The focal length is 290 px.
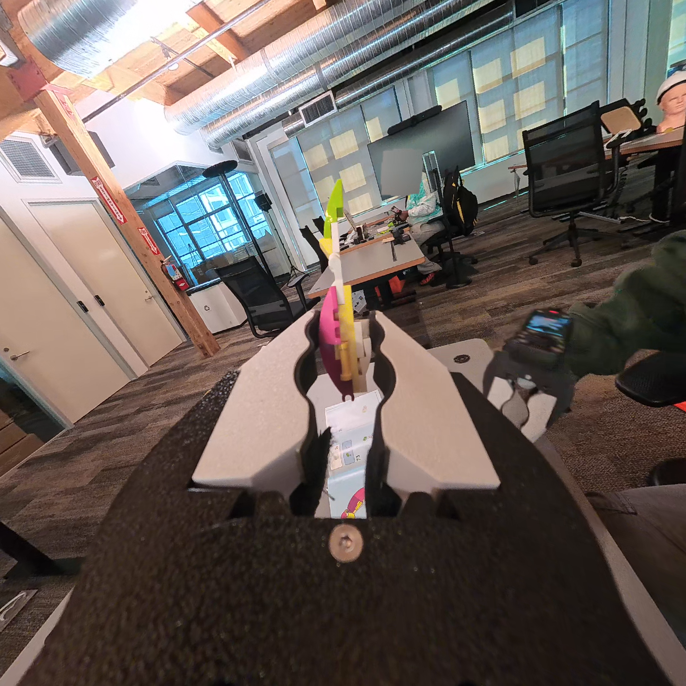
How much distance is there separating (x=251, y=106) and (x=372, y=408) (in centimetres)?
551.1

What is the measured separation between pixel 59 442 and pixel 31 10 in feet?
11.33

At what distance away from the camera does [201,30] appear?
9.844 ft

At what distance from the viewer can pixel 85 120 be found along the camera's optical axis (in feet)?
11.16

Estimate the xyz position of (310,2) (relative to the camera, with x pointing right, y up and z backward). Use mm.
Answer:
(-419, 4357, -3685)

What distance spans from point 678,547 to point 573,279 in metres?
2.39

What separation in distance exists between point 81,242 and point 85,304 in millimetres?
900

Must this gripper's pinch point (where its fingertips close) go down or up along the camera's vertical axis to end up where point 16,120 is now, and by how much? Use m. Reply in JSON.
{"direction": "up", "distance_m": 2.140}

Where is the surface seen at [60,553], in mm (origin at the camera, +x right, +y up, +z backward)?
(-1512, -1130, -1541)

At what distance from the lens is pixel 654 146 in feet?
6.25

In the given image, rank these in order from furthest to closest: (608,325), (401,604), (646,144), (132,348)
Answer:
1. (132,348)
2. (646,144)
3. (608,325)
4. (401,604)

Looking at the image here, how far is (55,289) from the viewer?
135.36 inches

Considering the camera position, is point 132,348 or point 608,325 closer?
point 608,325

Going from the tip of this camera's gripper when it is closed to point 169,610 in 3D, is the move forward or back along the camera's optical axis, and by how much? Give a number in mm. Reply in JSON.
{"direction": "back", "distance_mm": 110}

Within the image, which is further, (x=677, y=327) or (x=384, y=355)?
(x=677, y=327)

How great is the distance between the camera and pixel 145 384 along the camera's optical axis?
144.59 inches

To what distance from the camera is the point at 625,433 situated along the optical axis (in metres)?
1.05

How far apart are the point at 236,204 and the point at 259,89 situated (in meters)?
1.74

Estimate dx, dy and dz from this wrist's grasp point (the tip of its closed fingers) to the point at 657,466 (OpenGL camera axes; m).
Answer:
(0.968, -0.397, -0.735)

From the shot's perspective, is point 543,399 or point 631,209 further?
point 631,209

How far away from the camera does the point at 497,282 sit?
2.59m

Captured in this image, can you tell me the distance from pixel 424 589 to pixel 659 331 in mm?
492

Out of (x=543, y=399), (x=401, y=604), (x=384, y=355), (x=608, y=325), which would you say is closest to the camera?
(x=401, y=604)

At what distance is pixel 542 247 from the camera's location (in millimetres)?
2930

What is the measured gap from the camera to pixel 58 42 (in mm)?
1906

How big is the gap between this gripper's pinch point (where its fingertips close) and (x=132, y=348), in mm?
4928

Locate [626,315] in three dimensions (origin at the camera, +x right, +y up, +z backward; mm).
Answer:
(360, 35, -366)
